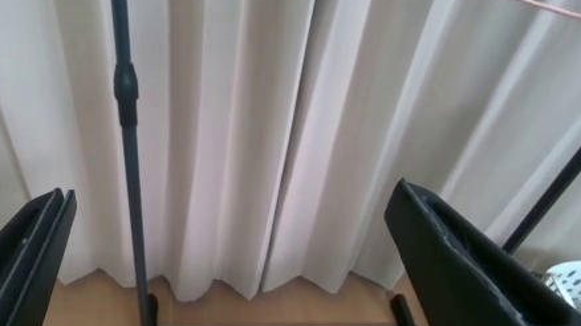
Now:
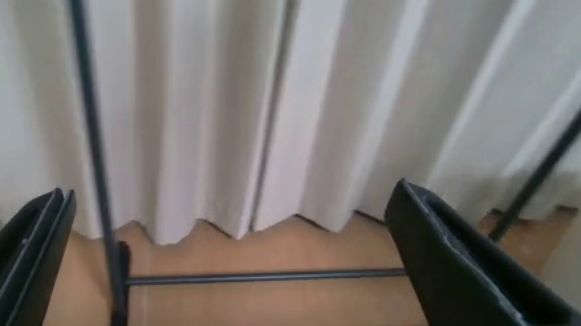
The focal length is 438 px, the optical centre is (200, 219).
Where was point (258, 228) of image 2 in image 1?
[266, 289]
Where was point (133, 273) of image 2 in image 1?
[159, 324]
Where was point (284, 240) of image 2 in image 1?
[289, 299]
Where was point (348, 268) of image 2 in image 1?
[343, 325]
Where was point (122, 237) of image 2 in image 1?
[152, 290]
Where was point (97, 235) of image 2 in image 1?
[131, 284]
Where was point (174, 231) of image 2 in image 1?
[193, 286]
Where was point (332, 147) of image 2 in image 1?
[331, 227]
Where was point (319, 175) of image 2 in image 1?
[320, 247]
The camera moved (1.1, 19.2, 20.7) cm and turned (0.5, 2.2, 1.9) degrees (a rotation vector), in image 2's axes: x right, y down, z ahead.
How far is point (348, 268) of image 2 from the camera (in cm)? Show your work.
In image 1: (343, 325)
Lens distortion: small
With the camera's turn undone = (343, 325) rotated by (-0.5, -2.2, -1.9) degrees = (328, 323)
Disparity in y = 323 - 268 = 55 px
Pixels from centre = 323 - 219 = 104 px
Depth = (focal length * move down - pixels from centre * move ahead) / disparity = (438 * 19.2 - 104 * 20.7) / 55 = (8409.6 - 2152.8) / 55 = 6256.8 / 55 = 113.8 cm
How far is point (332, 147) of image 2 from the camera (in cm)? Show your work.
In image 1: (331, 227)
Lens distortion: small
With the camera's turn undone = (331, 227) rotated by (-0.5, -2.2, -1.9) degrees = (313, 227)
Disparity in y = 227 - 147 = 80 px
Pixels from centre = 227 - 219 = 8 px
Depth = (focal length * move down - pixels from centre * move ahead) / disparity = (438 * 19.2 - 8 * 20.7) / 80 = (8409.6 - 165.6) / 80 = 8244 / 80 = 103.0 cm
